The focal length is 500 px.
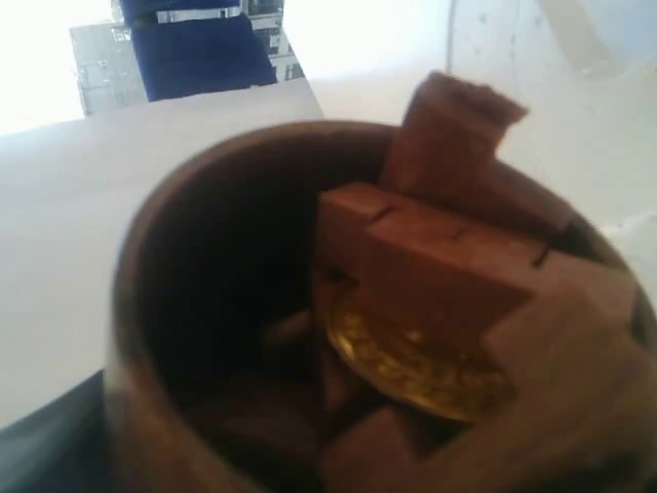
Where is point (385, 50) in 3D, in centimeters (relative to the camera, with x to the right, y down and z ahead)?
(5.1, -15.0, 44.0)

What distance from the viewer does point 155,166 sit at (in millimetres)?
548

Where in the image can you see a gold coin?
(411, 359)

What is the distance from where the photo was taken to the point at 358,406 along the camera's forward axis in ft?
0.271

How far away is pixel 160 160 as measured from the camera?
0.554m

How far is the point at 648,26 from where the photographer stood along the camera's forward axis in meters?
0.236

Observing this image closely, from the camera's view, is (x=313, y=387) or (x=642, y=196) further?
(x=642, y=196)

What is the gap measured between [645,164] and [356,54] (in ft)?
0.963

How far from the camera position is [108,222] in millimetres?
510

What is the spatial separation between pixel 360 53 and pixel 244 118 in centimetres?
17.8

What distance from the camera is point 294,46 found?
0.618 meters

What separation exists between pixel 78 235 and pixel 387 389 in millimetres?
490

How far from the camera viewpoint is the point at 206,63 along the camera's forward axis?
1091 millimetres

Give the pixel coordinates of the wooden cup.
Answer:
(145, 289)

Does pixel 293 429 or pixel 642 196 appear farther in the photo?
pixel 642 196

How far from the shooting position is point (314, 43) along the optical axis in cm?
55.9

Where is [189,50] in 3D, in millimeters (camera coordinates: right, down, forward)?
(-298, -375, 1102)

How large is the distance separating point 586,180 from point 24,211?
0.499 metres

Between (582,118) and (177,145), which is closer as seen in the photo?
(582,118)
